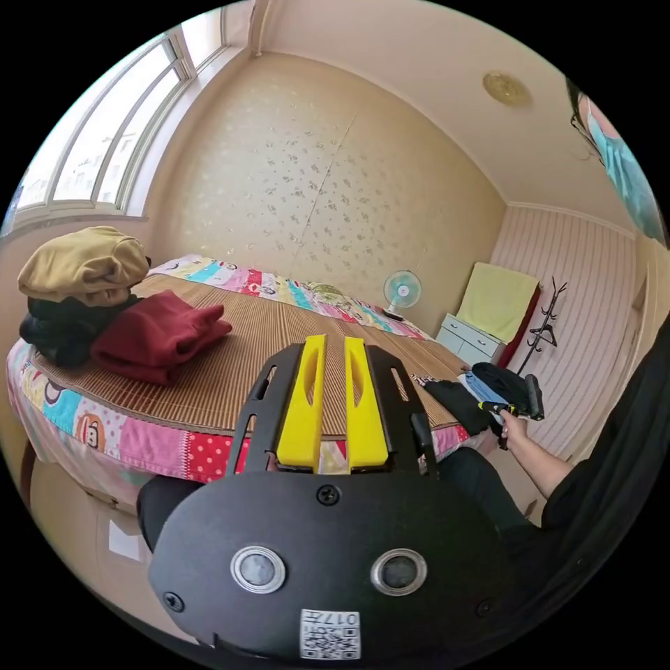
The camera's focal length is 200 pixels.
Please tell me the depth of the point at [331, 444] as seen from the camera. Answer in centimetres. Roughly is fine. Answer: 40 cm
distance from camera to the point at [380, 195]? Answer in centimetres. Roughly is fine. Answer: 191 cm
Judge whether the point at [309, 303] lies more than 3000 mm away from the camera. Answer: No
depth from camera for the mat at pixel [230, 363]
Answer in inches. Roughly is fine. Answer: 21 in
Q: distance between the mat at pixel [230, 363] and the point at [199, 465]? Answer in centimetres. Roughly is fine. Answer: 32 cm
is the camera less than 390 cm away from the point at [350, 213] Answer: Yes
